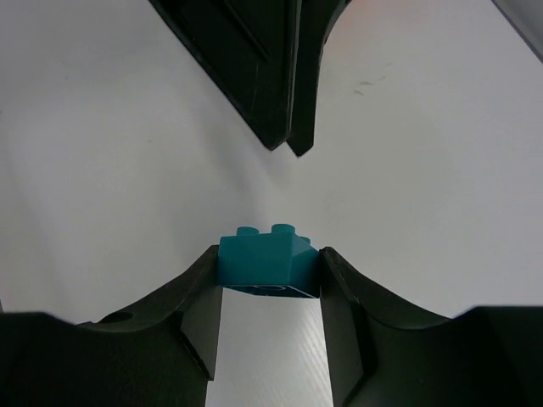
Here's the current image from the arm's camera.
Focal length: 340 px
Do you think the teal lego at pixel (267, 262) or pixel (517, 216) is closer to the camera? teal lego at pixel (267, 262)
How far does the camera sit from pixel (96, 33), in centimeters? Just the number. 43.7
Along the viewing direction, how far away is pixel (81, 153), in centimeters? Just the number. 39.2
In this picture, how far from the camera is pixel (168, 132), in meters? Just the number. 0.398
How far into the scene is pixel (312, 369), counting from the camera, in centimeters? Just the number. 33.0
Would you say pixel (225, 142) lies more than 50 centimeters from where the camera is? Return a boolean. false
